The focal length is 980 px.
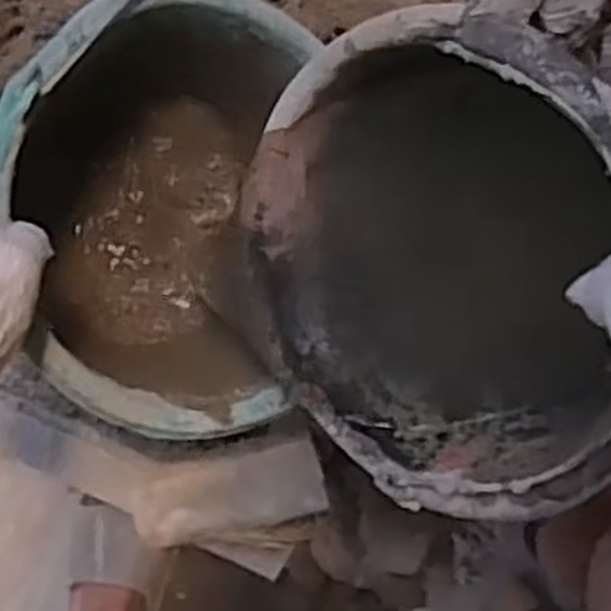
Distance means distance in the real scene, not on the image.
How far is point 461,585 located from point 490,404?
41.8 cm

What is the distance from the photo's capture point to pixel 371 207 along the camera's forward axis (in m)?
0.608

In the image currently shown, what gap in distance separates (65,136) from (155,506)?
331 millimetres

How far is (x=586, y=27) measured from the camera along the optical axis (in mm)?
719

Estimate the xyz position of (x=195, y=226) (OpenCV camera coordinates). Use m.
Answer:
(-0.083, -0.060, 0.728)

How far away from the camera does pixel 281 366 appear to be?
1.925 ft

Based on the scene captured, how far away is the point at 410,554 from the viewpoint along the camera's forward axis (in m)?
0.912

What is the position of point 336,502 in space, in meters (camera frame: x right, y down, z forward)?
(0.027, 0.172, 0.888)

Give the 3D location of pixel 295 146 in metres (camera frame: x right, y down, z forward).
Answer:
(-0.006, -0.092, 0.560)

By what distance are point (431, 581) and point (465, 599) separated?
3.6 cm

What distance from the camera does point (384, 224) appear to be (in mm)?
612

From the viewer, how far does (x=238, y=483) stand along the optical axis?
73.6 cm

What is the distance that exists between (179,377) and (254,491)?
0.329 ft

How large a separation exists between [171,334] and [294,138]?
23.3cm

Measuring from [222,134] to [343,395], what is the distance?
24.6 cm

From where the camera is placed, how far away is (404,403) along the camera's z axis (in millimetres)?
586

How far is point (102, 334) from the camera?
2.358 ft

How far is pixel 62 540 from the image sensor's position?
109.4 cm
